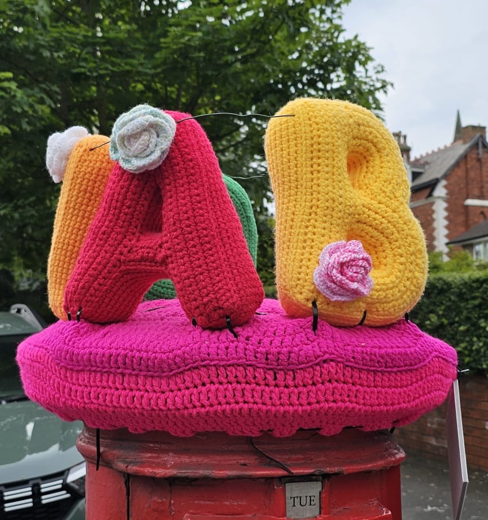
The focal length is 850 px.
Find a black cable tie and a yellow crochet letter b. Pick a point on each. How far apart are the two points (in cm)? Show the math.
Black cable tie: pixel (98, 449), depth ≈ 118.8 cm
Yellow crochet letter b: pixel (342, 215), depth ≈ 112.6 cm
Gap across the image ≈ 46.8 cm
Depth gap = 118.8 - 112.6 = 6.2 cm
Distance = sqrt(gap across the image^2 + depth gap^2) = sqrt(46.8^2 + 6.2^2) = 47.2 cm
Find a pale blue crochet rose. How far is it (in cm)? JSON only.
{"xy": [142, 138], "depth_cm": 110.3}
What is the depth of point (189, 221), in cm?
111.0
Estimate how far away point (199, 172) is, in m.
1.130
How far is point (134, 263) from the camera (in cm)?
113.4
